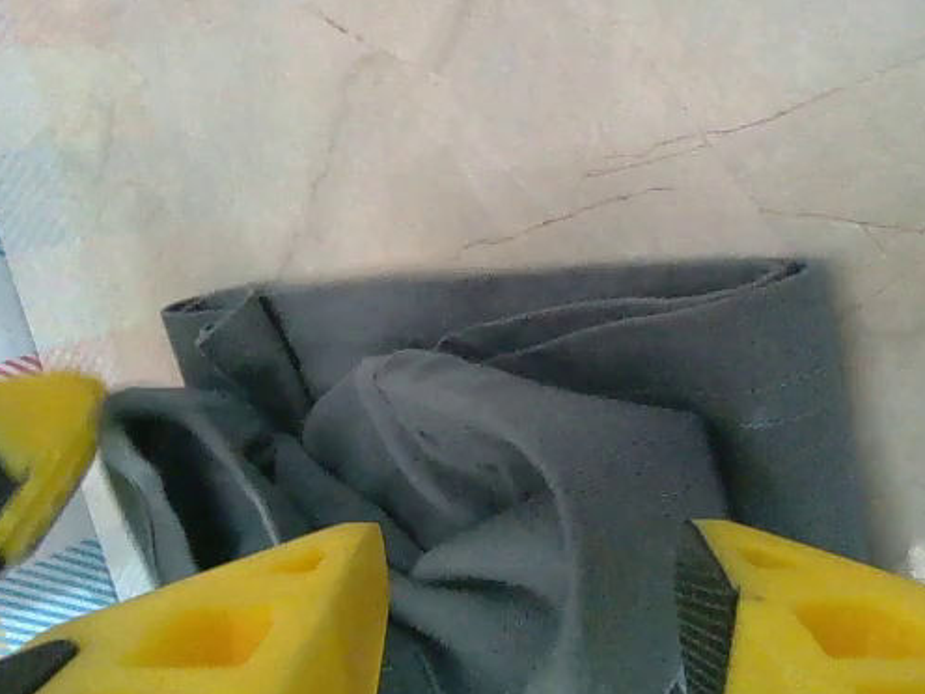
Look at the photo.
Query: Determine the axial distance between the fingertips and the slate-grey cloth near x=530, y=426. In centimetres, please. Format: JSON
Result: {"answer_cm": 4.6}
